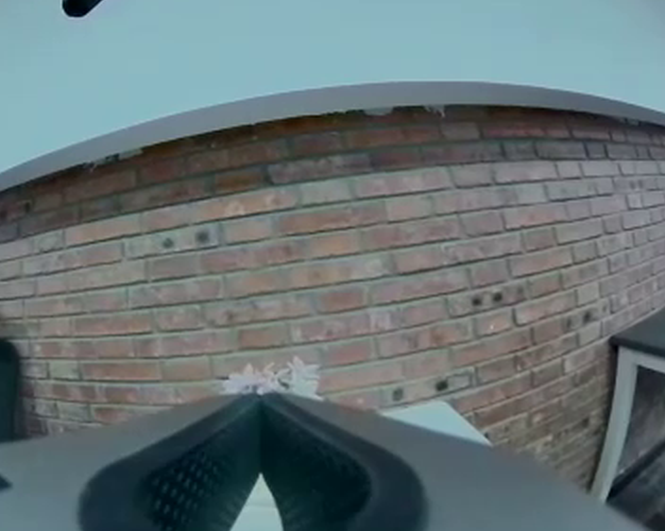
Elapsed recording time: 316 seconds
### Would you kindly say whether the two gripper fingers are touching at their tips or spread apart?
The finger tips appear to be together.

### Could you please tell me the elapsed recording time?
316 seconds

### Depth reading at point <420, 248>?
Around 66.2 cm.

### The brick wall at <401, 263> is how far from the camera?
Depth: 65.4 cm.

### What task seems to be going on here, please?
Unclear; no object is visibly being handled

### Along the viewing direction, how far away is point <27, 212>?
Its depth is about 49.6 cm.

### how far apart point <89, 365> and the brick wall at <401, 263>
80.5 cm or so.

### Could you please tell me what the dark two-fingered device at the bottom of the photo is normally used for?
Gripping and holding objects

